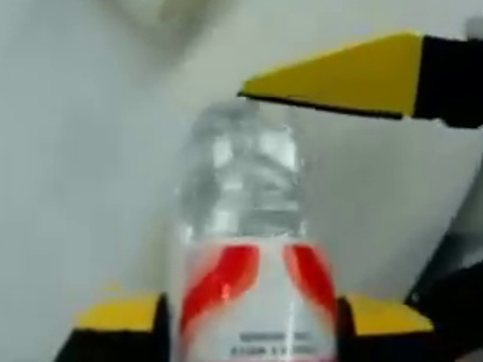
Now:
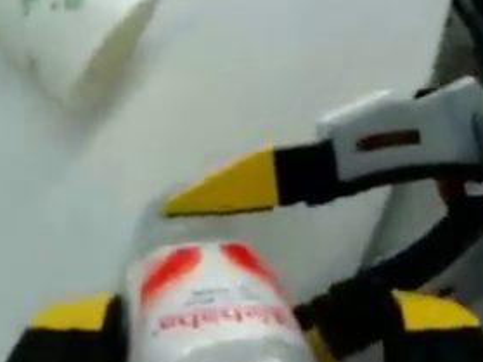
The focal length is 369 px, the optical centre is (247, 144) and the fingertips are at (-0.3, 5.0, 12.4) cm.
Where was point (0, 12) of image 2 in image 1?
out of view
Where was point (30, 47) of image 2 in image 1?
out of view
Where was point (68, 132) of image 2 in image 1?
[152, 61]
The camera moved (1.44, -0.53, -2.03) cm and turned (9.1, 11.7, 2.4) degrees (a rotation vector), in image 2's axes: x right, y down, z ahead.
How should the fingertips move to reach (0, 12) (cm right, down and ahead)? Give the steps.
In image 1: out of view, so can't triangulate
Depth by eye: about 13.2 cm
Right of the camera: about -11.2 cm
Down from the camera: about -6.0 cm
From the fingertips = (right, down, depth) - fingertips = (-11.2, -6.0, 13.2) - (-0.3, 5.0, 12.4) = (-10.9, -11.0, 0.8) cm
Between the fingers? no
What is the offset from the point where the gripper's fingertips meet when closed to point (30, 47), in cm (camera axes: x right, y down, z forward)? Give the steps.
In image 1: out of view, so can't triangulate
Depth by eye: about 13.7 cm
Right of the camera: about -9.5 cm
Down from the camera: about -4.2 cm
From the fingertips = (right, down, depth) - fingertips = (-9.5, -4.2, 13.7) - (-0.3, 5.0, 12.4) = (-9.2, -9.2, 1.3) cm
Between the fingers? no
